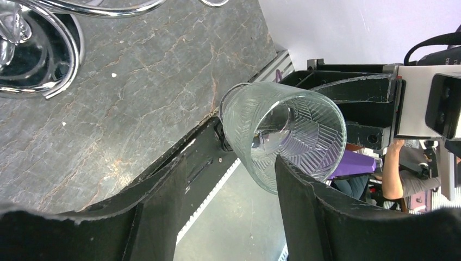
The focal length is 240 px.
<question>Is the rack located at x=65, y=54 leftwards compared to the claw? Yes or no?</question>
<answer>yes</answer>
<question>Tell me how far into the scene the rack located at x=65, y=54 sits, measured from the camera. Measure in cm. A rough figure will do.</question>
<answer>30 cm</answer>
